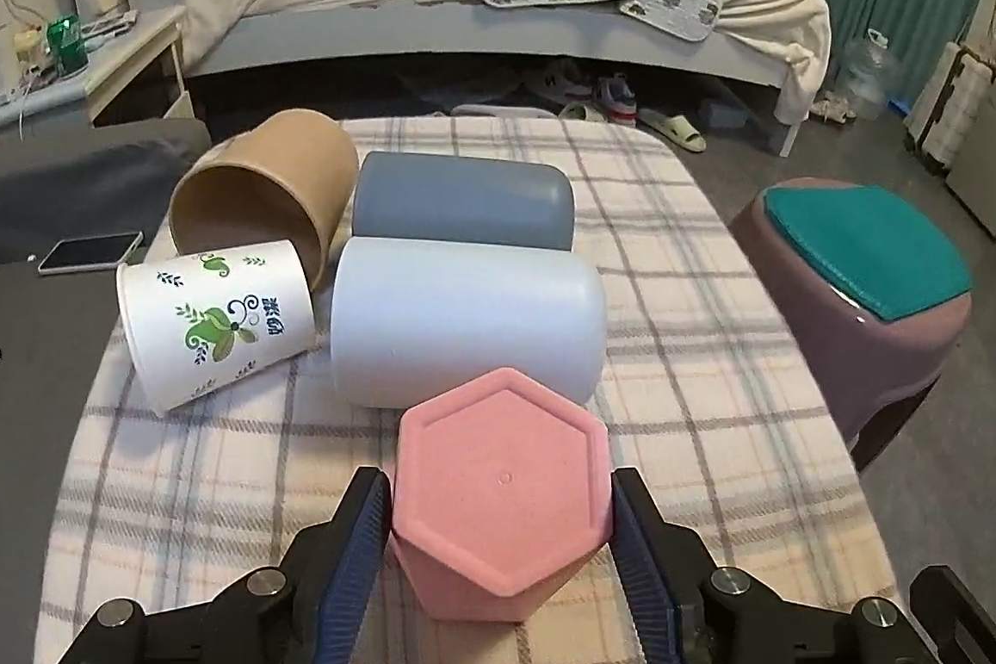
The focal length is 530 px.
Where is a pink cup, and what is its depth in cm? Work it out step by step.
Position in the image: (503, 470)
Endpoints: (395, 491), (610, 498)
Size in pixels = √((610 - 395)² + (498 - 491)²) = 215 px
True size ≈ 4.5 cm
Depth = focal length · true size / size in pixels = 530 · 4.5 / 215 = 11.1 cm
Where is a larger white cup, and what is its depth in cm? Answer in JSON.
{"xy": [211, 319], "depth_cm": 19.2}
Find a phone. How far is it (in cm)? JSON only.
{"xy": [101, 252], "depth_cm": 55.3}
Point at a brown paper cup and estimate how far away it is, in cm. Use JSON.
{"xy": [282, 178], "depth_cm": 21.4}
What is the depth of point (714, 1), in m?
1.09
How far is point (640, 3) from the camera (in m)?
1.09
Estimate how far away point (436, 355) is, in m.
0.19
